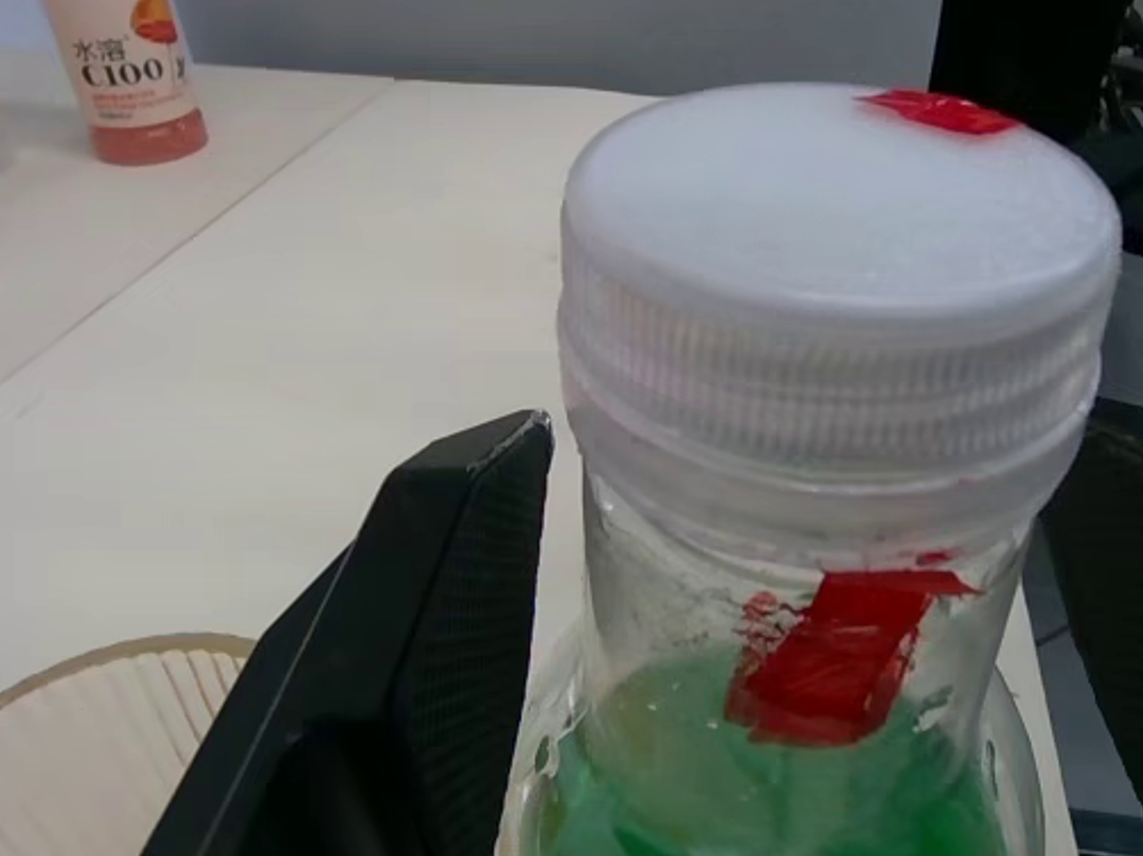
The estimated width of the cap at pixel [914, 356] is 36 mm.
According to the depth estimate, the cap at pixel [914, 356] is 52 mm from the camera.
